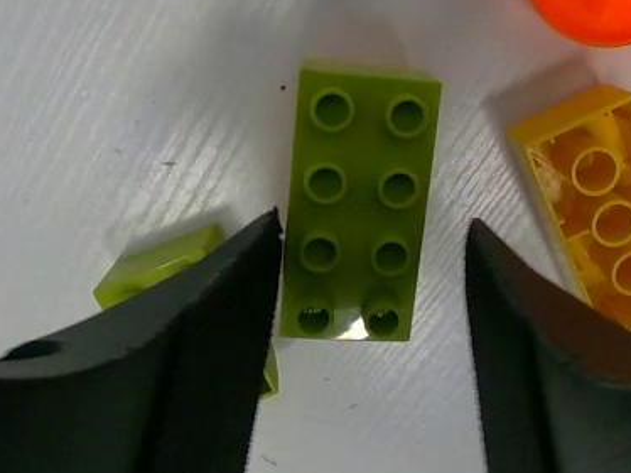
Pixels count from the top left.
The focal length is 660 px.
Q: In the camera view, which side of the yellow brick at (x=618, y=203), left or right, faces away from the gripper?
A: right
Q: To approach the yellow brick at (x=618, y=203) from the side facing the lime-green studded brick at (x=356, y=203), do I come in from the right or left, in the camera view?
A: left
